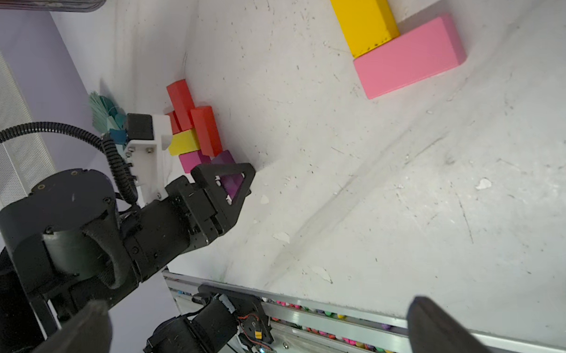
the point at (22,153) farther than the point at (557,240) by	31.6 centimeters.
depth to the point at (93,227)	20.4 centimeters.
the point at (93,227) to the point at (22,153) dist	47.1 centimeters.
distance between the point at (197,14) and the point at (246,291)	38.7 centimeters.
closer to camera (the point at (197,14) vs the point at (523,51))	The point at (523,51).
